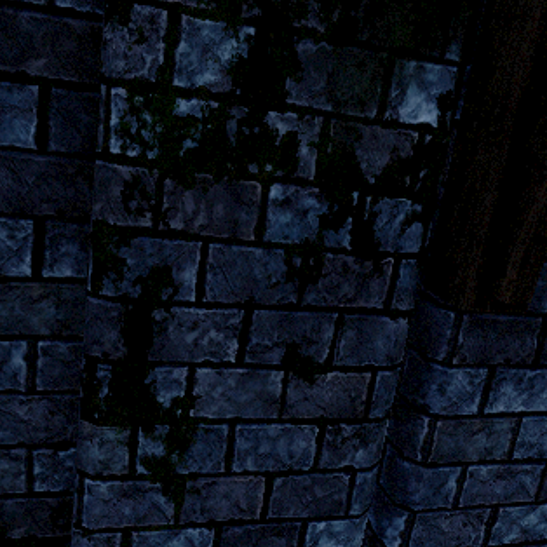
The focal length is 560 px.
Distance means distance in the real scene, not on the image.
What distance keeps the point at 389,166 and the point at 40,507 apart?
5.29 feet

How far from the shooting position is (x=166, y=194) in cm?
142

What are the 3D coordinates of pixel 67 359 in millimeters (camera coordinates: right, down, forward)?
(-675, 277, 1762)

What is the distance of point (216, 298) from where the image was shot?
60.9 inches

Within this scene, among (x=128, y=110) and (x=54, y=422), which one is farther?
(x=54, y=422)

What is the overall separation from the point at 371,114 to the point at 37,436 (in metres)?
1.46

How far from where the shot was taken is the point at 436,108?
158 centimetres

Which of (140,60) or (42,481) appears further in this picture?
(42,481)

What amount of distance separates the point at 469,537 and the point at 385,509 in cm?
34

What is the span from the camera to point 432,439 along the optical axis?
1946mm

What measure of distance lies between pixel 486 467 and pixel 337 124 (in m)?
1.35

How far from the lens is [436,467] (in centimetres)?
199

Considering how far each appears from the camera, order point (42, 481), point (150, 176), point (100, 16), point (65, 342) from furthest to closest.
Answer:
point (42, 481), point (65, 342), point (100, 16), point (150, 176)

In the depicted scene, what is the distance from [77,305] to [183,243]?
49 centimetres

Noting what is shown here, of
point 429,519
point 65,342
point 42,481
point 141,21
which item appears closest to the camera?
point 141,21

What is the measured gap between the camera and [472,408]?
1.96 m

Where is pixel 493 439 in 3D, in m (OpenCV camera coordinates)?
(0.75, 0.57, 2.03)

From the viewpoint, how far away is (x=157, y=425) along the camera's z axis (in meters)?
1.61

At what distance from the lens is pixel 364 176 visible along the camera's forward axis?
62.1 inches

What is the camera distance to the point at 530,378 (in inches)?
78.6

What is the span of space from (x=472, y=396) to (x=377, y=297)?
1.78ft

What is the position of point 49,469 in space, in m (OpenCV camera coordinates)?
(-0.77, 0.67, 1.86)
